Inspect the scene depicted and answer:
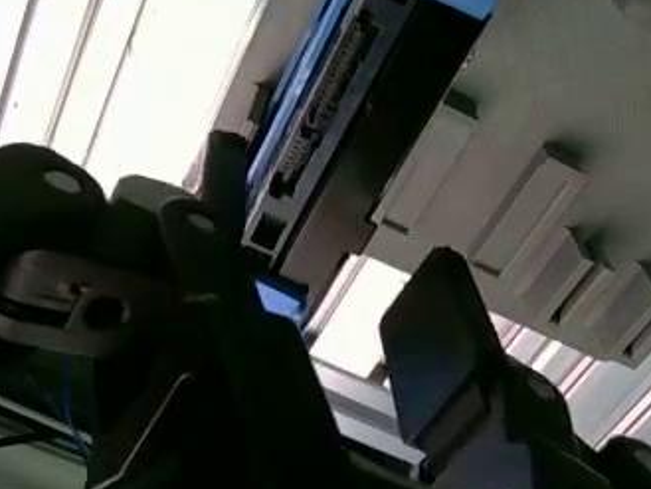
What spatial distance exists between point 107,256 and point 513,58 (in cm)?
22.0

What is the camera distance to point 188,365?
0.092 metres

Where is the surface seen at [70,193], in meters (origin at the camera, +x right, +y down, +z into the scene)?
(-0.035, -0.007, 0.104)

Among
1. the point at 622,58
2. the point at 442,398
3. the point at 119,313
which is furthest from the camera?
the point at 622,58

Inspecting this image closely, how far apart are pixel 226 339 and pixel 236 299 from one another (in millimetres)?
10

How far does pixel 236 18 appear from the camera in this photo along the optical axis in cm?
29.5

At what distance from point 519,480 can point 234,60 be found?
0.775ft

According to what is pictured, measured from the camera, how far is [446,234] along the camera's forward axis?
1.073 ft

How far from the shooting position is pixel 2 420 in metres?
1.255

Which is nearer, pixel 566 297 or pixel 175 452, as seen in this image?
pixel 175 452

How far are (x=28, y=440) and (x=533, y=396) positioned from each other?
49.64 inches

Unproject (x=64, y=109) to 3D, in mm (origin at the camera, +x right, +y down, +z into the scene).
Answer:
(-106, -55, 315)

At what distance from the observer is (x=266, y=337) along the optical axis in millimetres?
94

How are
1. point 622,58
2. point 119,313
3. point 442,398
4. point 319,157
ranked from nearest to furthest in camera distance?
point 119,313 < point 442,398 < point 319,157 < point 622,58

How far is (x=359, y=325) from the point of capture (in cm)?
36.0

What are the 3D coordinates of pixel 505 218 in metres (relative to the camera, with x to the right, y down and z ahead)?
(0.071, -0.010, 0.317)

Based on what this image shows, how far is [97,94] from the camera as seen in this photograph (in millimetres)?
311

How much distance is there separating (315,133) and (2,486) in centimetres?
139.2

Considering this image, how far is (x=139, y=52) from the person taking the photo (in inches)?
11.92

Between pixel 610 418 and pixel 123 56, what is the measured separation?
0.906 feet

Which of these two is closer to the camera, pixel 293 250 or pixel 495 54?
pixel 293 250

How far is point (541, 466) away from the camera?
0.095 metres
